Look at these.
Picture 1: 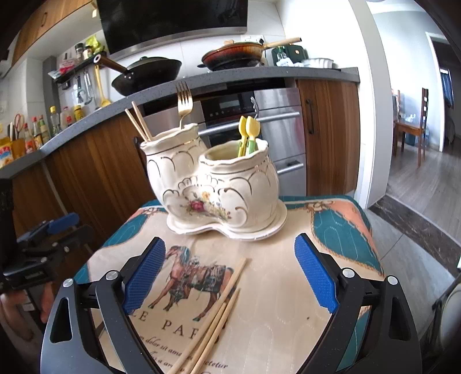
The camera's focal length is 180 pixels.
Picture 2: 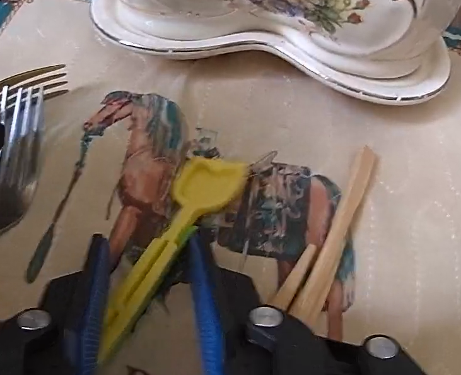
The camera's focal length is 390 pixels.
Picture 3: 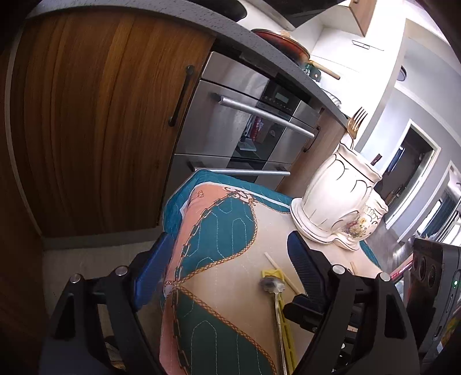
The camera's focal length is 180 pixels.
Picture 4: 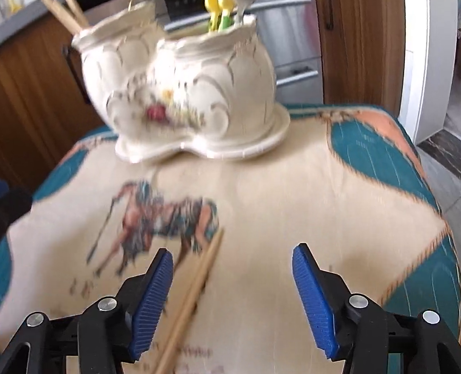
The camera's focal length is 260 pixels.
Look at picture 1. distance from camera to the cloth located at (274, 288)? roughly 15.7cm
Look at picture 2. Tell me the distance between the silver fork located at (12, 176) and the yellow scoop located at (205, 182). roughly 7.8cm
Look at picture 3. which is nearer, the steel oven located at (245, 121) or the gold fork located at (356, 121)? the gold fork
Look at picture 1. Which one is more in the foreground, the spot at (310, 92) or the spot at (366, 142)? the spot at (310, 92)
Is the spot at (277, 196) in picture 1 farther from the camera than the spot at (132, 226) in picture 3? no
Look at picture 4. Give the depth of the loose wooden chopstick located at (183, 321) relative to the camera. roughly 13.7cm
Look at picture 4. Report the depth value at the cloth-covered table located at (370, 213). roughly 16.1cm
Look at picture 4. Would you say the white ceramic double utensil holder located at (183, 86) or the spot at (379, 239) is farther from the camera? the white ceramic double utensil holder located at (183, 86)
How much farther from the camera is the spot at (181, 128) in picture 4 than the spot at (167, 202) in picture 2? 8.1cm
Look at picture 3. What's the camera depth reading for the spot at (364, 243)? roughly 32.9cm
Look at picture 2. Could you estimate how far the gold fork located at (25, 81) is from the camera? roughly 14.7cm
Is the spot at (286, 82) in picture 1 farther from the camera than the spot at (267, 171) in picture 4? yes
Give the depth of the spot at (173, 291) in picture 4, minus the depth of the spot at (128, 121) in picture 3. -17.3cm
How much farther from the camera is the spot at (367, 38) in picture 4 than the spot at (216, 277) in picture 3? 51.2cm
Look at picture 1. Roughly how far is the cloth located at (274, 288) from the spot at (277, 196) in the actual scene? roughly 10.6cm
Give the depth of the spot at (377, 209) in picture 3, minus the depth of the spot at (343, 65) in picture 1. -44.0cm
